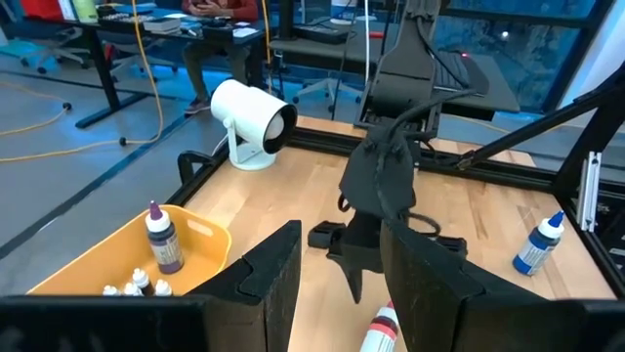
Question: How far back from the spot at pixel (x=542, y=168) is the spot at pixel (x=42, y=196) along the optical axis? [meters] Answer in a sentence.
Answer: The camera's distance to the spot at pixel (x=42, y=196) is greater than its distance to the spot at pixel (x=542, y=168) by 1.15 metres.

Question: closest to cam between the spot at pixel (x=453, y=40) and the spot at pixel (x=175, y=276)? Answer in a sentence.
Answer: Comparing the spot at pixel (x=453, y=40) with the spot at pixel (x=175, y=276), the nearer to the camera is the spot at pixel (x=175, y=276).

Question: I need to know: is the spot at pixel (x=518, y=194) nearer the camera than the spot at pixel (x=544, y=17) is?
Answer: yes

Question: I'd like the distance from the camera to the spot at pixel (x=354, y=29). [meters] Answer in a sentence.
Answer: From the lens, the spot at pixel (x=354, y=29) is about 1.24 metres away.

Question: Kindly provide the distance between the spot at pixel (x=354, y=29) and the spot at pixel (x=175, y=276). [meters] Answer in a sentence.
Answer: The distance from the spot at pixel (x=354, y=29) to the spot at pixel (x=175, y=276) is 1.13 metres.

